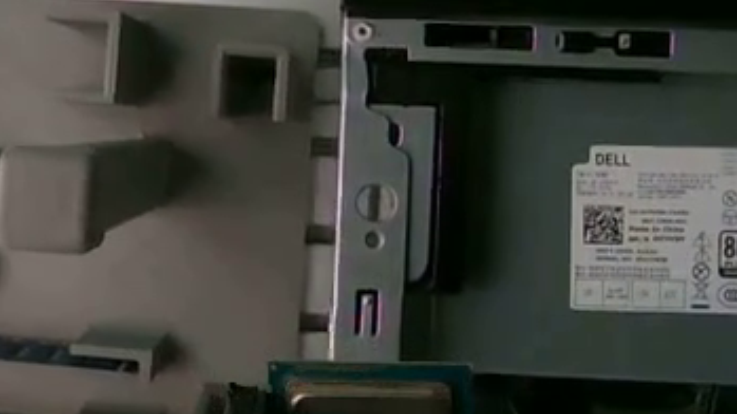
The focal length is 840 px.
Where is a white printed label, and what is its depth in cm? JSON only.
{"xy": [683, 231], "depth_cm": 21.4}
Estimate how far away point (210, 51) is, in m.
0.375
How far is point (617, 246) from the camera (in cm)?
21.5
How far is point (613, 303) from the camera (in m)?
0.215
